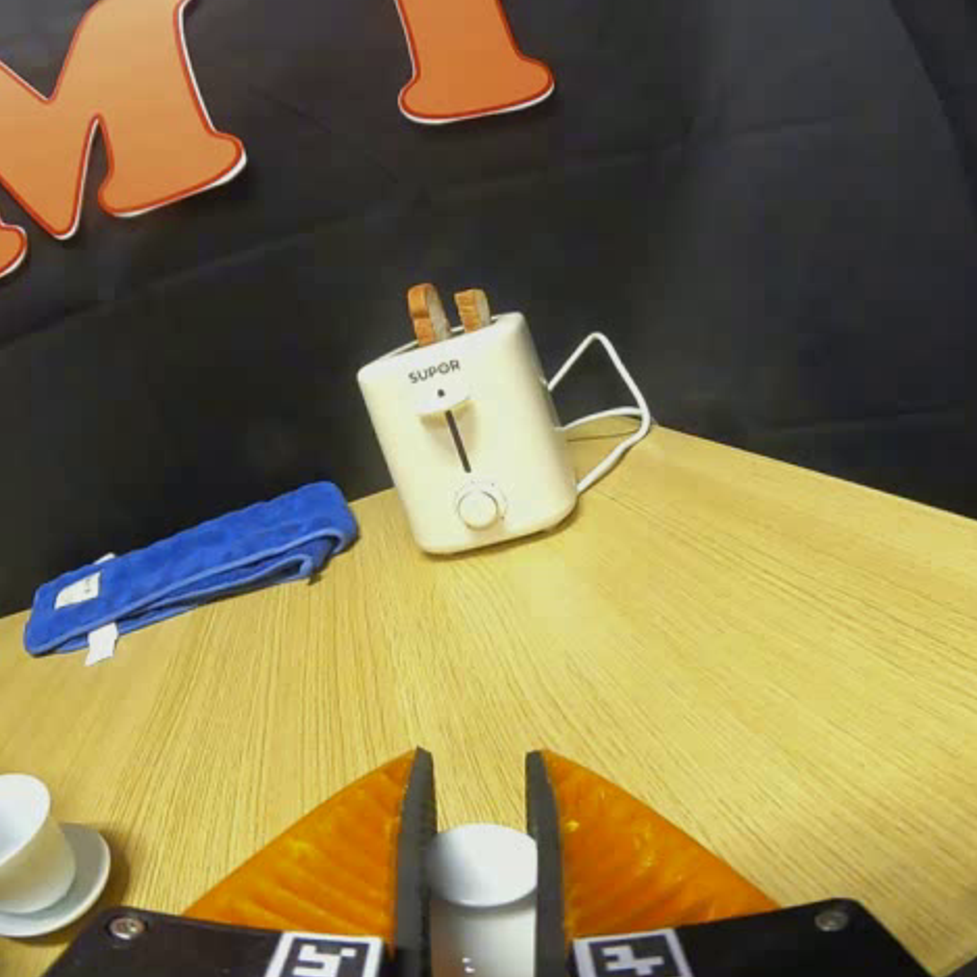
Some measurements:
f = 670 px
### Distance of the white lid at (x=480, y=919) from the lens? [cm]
7.9

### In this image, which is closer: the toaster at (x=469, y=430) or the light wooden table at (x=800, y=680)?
light wooden table

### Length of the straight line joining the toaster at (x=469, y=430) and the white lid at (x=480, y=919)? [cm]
37.8

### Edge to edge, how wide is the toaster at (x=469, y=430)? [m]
0.123

